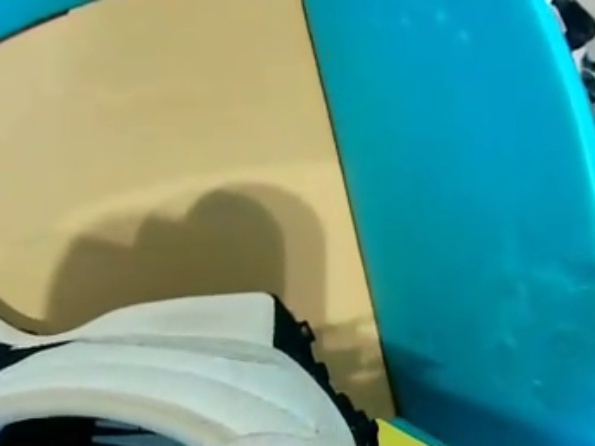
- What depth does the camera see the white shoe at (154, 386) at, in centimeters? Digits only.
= 6.7
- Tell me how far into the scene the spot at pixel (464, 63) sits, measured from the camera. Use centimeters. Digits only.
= 9.6
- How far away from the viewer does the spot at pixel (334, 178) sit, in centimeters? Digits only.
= 19.3
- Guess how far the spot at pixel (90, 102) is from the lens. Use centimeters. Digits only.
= 16.6
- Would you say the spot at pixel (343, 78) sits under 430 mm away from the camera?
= Yep.
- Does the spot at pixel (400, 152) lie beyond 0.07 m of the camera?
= Yep.
